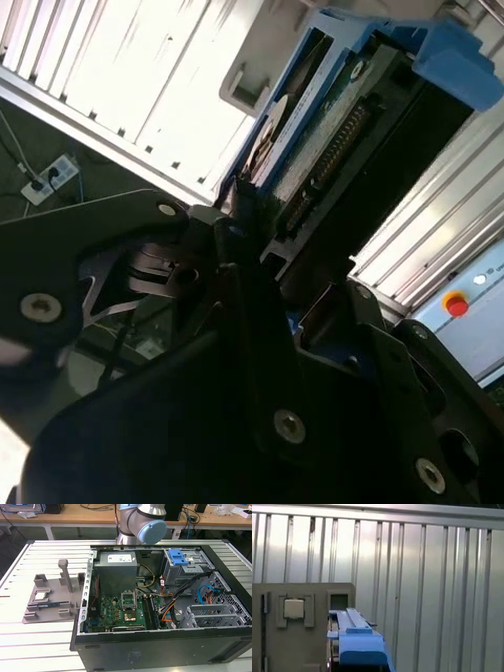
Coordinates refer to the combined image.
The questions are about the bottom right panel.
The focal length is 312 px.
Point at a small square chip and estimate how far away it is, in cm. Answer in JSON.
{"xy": [294, 608], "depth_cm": 53.2}
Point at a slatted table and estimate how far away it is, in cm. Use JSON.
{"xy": [461, 618], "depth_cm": 55.5}
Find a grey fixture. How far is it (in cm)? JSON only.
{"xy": [292, 652], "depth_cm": 54.2}
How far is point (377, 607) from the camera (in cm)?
55.4
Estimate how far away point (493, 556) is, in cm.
55.9
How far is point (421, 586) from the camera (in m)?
0.556
